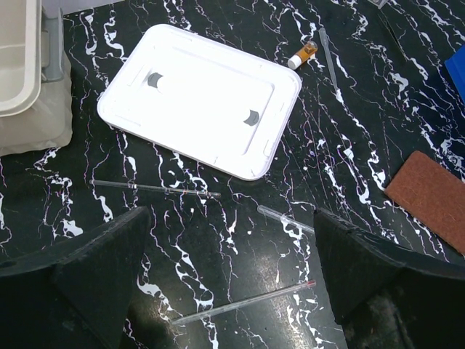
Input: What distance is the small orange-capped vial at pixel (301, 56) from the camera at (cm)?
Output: 51.0 centimetres
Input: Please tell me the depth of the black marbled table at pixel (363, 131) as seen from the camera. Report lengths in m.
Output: 0.477 metres
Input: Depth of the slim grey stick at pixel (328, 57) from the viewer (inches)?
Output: 20.6 inches
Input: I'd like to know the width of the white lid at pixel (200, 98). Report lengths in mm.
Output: 290 millimetres
